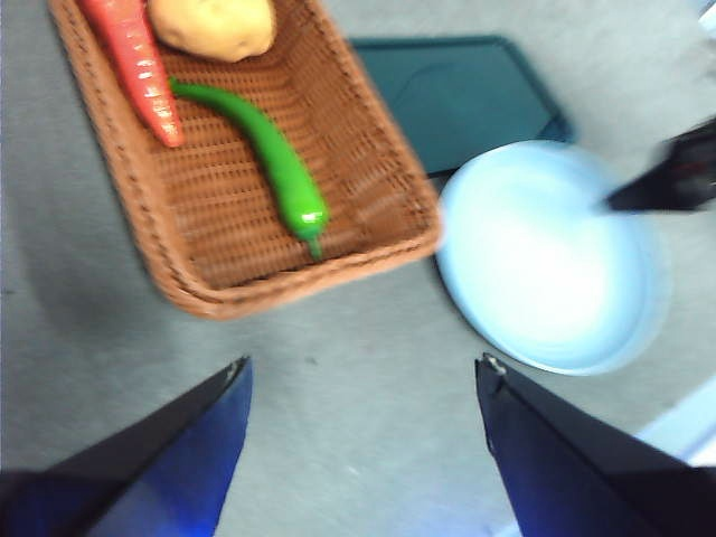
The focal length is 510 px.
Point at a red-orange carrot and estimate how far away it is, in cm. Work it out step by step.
Pixel: (135, 62)
Edges: (119, 78), (161, 56)
Span in pixels = √((161 - 119)² + (78 - 56)²) = 47 px
Real span ≈ 3.1 cm
Depth = focal length · real span / span in pixels = 510 · 3.1 / 47 = 33.6 cm
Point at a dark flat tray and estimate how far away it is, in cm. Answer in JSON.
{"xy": [459, 94], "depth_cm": 51.8}
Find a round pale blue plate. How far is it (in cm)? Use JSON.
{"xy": [548, 263], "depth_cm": 45.9}
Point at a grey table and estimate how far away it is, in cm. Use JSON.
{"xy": [337, 382], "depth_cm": 33.9}
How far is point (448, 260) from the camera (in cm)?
40.7
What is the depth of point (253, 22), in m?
0.380
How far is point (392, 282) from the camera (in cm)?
38.9
